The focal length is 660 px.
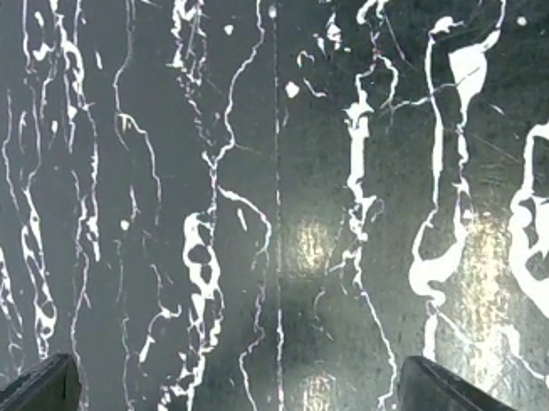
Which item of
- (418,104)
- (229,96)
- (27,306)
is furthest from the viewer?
(27,306)

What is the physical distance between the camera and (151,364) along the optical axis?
0.365 m

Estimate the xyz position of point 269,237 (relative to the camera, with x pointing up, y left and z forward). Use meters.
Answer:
(-0.015, 0.003, 0.307)

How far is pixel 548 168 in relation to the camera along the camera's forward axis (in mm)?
228

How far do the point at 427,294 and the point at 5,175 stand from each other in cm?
32.5

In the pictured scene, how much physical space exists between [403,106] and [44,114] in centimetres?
25.5

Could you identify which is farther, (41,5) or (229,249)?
(41,5)

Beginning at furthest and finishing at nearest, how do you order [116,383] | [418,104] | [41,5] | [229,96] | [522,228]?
[41,5], [116,383], [229,96], [418,104], [522,228]

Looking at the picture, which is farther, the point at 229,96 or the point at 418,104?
the point at 229,96

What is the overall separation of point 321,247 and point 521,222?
8.6 cm

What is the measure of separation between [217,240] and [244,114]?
0.206ft

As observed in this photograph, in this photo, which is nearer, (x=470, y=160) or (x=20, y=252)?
(x=470, y=160)

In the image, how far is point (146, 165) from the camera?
0.360 metres

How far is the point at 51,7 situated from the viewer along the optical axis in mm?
413

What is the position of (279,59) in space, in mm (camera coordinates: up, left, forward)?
(64, -2, 301)

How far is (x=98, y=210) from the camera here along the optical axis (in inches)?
15.37

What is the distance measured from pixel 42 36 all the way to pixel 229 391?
0.830 feet

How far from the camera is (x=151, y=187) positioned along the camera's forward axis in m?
0.359

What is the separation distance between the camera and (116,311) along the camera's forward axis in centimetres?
38.4

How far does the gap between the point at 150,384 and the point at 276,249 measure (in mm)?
126

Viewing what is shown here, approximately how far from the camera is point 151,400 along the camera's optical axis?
366 millimetres

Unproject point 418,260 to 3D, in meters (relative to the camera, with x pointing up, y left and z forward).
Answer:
(-0.022, -0.056, 0.259)

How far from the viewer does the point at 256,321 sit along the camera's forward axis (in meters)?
0.314
